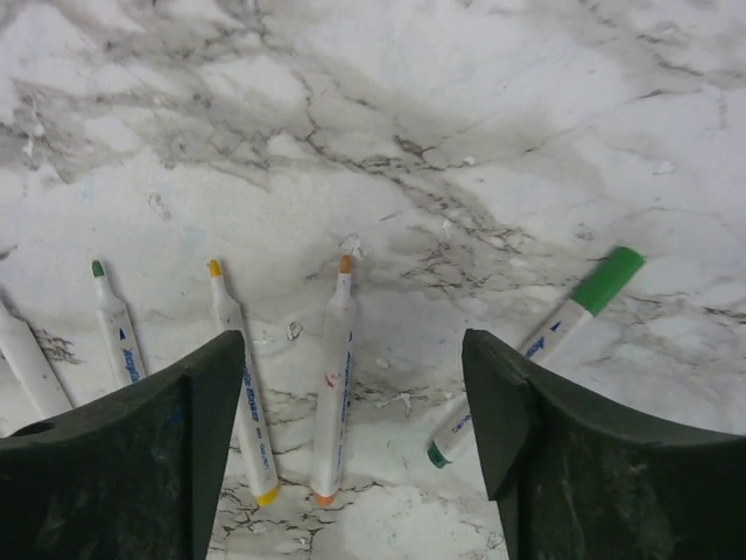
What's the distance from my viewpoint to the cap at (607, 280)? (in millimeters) 186 mm
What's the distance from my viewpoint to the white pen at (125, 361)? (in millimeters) 200 mm
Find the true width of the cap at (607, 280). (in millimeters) 12 mm
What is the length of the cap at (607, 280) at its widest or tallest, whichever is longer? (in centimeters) 3.0 cm
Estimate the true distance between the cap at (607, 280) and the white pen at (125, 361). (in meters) 0.208 m
